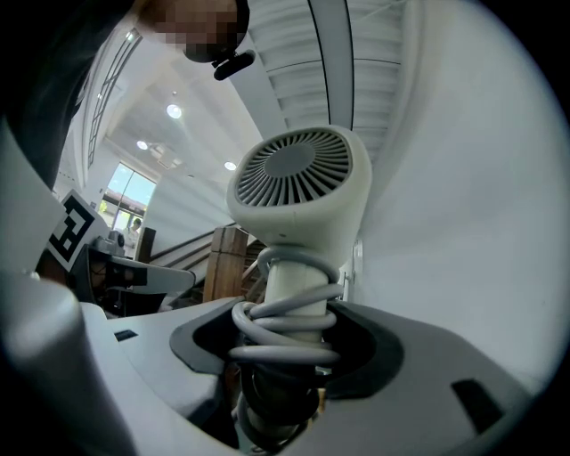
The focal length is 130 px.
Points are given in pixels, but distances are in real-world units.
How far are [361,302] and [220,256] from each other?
2.907 metres

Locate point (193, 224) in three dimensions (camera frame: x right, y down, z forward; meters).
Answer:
(-1.499, -0.062, 1.916)

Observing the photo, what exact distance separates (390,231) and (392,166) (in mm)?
758

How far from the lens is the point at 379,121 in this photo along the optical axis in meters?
1.079

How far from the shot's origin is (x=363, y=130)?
1256 millimetres

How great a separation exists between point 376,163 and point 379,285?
180.6cm

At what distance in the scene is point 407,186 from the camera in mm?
949

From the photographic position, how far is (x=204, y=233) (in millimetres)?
2114

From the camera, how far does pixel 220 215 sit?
8.454 feet

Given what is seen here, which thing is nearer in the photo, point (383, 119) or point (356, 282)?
point (383, 119)

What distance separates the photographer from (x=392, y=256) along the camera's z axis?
1.279m

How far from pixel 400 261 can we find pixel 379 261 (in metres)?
0.616

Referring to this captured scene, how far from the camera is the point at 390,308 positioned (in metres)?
1.115

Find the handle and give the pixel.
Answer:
[289, 306]

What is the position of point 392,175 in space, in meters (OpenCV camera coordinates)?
(1.233, -0.622, 1.235)

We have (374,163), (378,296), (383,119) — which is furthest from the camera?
(374,163)

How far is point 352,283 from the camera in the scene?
3.552 meters

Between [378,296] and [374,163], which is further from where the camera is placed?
[374,163]
